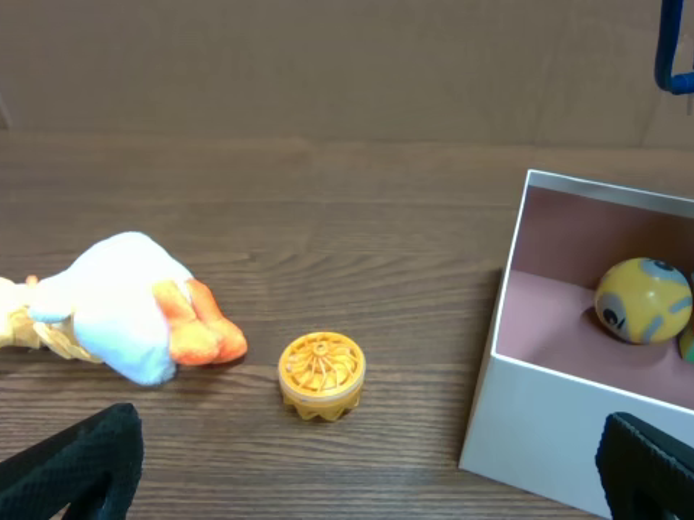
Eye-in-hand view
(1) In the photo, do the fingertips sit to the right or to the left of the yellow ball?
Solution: left
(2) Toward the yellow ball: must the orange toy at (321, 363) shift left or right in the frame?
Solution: right
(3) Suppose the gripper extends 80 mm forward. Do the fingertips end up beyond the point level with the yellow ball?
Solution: no
